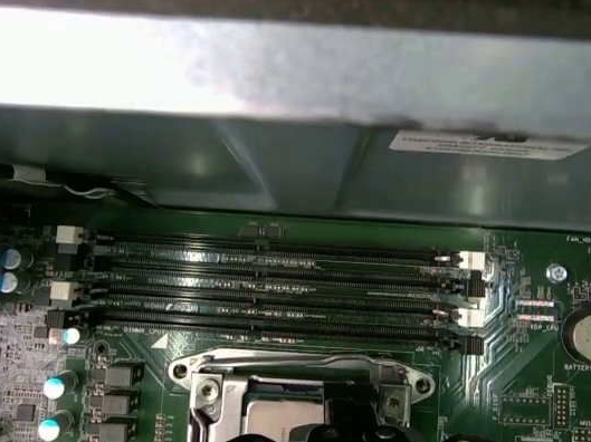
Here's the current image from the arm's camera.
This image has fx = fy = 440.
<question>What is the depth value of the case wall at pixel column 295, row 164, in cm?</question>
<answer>Roughly 9.3cm.</answer>
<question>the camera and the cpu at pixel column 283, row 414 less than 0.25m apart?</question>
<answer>Yep.</answer>
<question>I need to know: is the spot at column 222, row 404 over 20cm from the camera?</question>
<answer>Nope.</answer>
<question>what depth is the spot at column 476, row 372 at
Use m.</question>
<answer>Roughly 0.169m.</answer>
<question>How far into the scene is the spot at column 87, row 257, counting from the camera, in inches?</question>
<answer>Roughly 6.6in.</answer>
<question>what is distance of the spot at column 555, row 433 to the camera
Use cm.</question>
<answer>Roughly 16.6cm.</answer>
